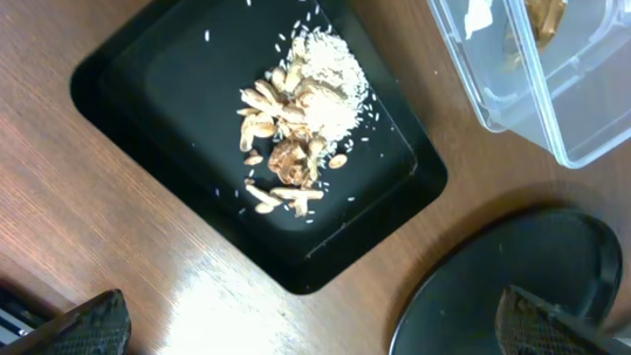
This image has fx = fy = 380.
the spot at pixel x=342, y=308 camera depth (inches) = 17.1
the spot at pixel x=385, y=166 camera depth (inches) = 14.5
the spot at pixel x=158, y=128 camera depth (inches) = 11.6
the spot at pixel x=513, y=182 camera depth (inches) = 16.8
